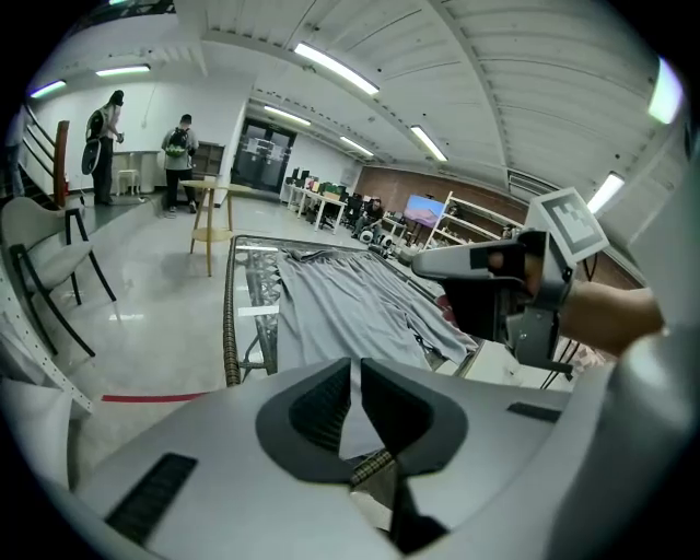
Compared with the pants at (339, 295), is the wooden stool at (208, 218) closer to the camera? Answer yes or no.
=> No.
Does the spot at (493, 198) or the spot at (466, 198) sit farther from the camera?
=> The spot at (466, 198).
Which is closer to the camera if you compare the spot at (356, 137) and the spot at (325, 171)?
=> The spot at (356, 137).
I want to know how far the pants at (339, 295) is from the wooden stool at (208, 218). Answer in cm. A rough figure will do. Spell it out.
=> One hundred thirty-five centimetres.
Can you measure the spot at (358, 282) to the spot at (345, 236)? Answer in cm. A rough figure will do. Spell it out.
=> Three hundred sixty-five centimetres.
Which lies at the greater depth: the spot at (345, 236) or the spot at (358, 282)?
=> The spot at (345, 236).
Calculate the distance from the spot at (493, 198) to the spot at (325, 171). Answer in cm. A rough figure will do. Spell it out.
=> Five hundred twenty-four centimetres.
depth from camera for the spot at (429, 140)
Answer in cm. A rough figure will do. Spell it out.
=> Two hundred thirty-eight centimetres.
